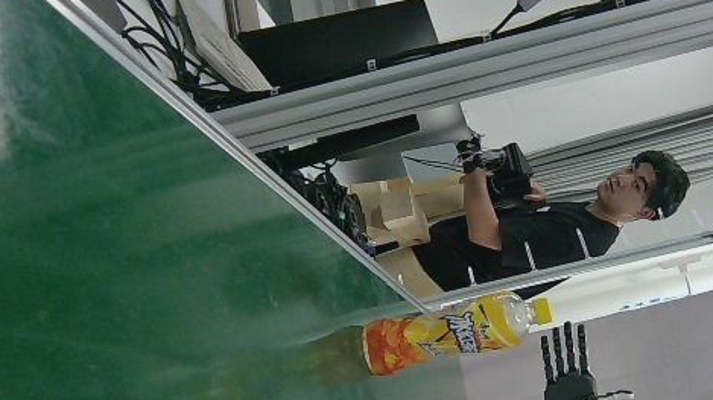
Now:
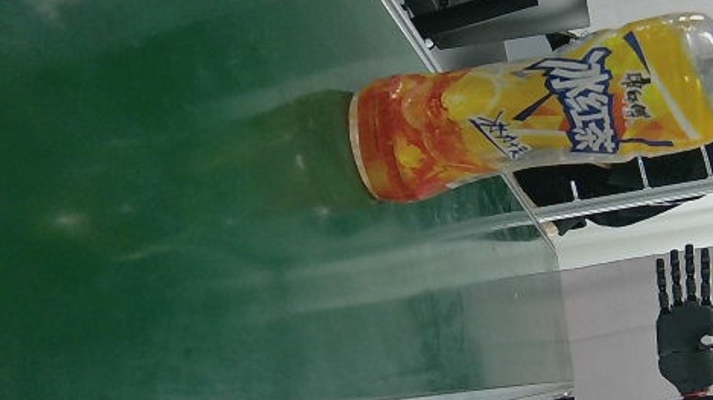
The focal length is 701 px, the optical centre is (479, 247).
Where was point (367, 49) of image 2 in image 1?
[268, 230]
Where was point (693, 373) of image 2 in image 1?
out of view
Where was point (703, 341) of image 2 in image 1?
out of view
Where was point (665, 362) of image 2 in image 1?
out of view
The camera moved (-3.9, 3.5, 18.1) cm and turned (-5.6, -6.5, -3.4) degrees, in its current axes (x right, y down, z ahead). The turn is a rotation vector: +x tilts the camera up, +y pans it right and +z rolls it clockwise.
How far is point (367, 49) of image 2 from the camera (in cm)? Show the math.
Same point in image 1: (268, 230)
Lens distortion: small
Corrected for the turn = (268, 230) rotated by (5.6, 6.5, 3.4) degrees = (354, 152)
Parallax in y = 152 − 49 = 103 px
Pixels from centre = 152 − 247 = -95 px
Depth = (focal length × move down − pixels from centre × move ahead) / parallax = (701 × 3.5 − (-95) × 18.1) / 103 = (2453.5 − (-1719.5)) / 103 = 4173 / 103 = 40.5 cm
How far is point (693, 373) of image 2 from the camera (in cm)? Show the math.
Same point in image 1: out of view, so can't triangulate
Estimated depth ≈ 128.2 cm
